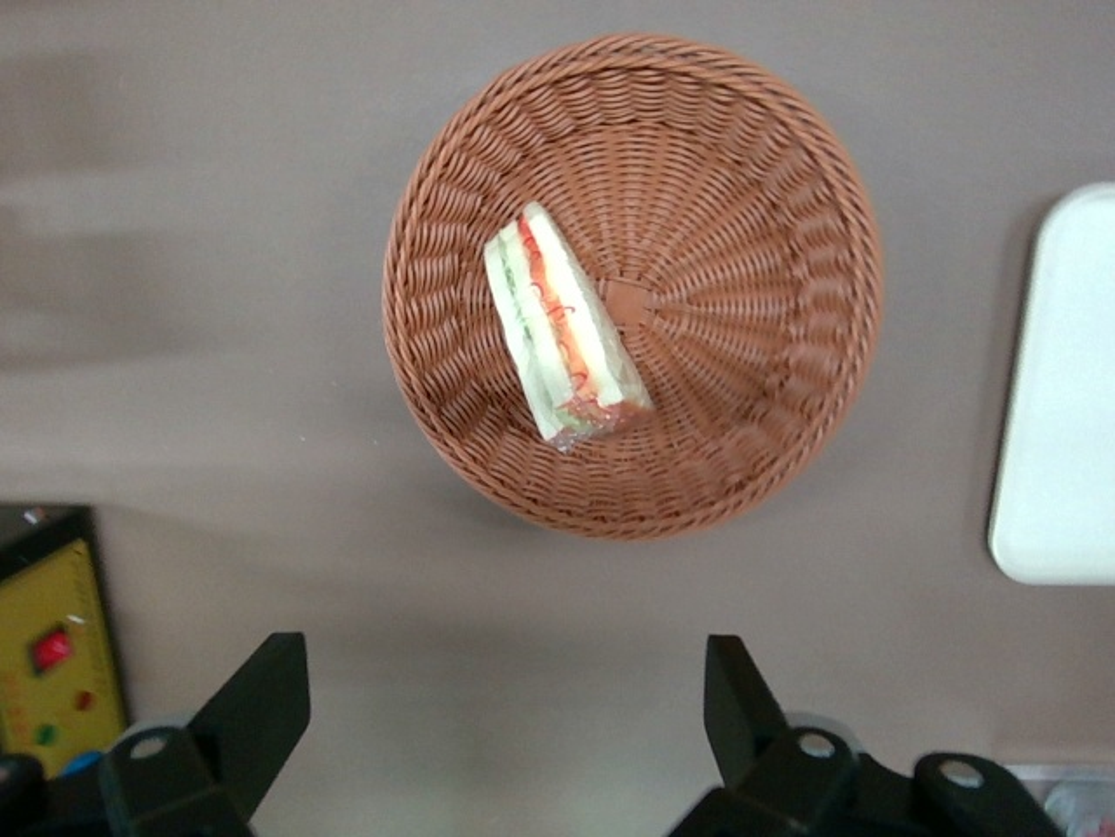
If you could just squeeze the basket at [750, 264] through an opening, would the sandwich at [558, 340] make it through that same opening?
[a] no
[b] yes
b
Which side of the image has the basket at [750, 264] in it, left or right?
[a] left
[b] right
b
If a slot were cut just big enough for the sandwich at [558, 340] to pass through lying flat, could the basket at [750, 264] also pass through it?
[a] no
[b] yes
a
